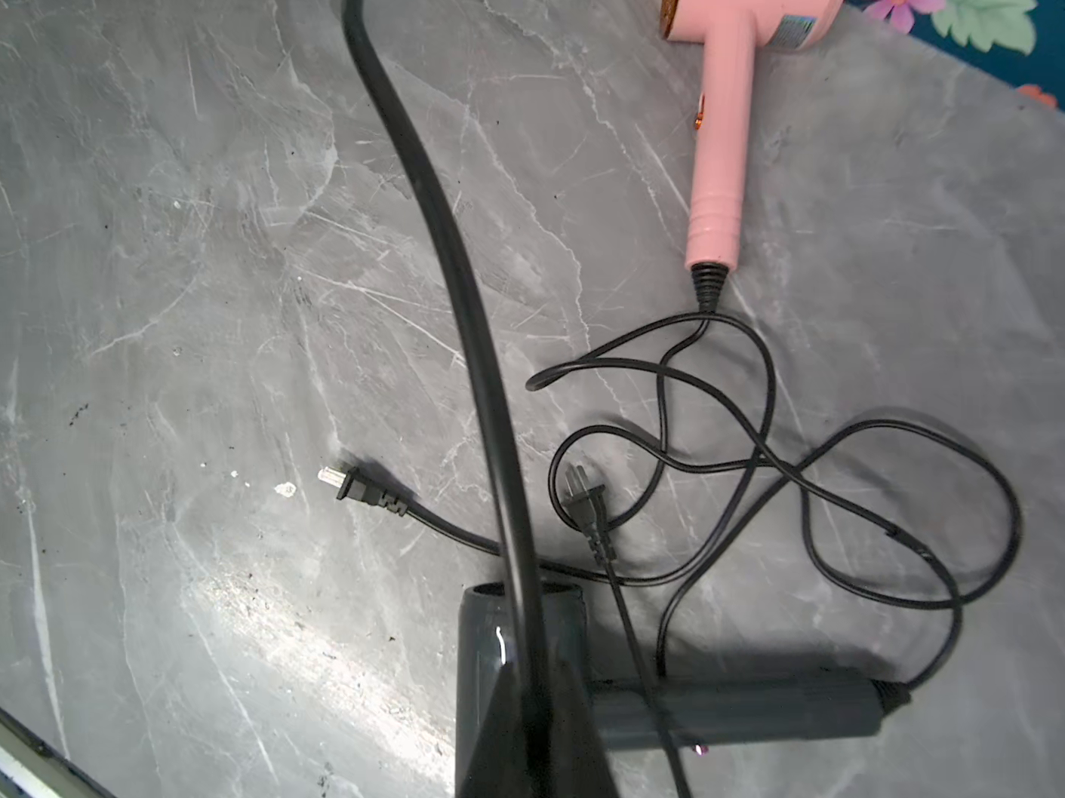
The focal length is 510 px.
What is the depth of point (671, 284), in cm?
35.5
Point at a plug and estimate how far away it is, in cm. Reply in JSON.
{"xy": [350, 480], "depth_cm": 31.1}
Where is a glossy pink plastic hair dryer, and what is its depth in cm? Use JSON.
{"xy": [737, 6], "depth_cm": 33.4}
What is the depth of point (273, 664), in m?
0.32
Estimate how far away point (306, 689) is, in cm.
31.3
